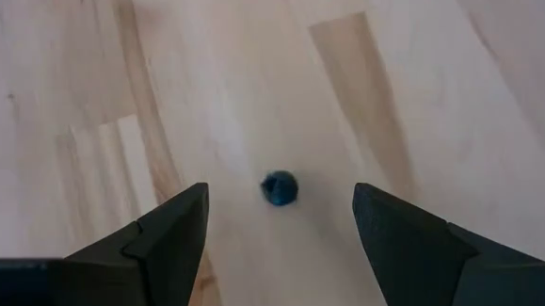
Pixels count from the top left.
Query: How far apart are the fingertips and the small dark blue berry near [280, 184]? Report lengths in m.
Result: 0.029 metres.
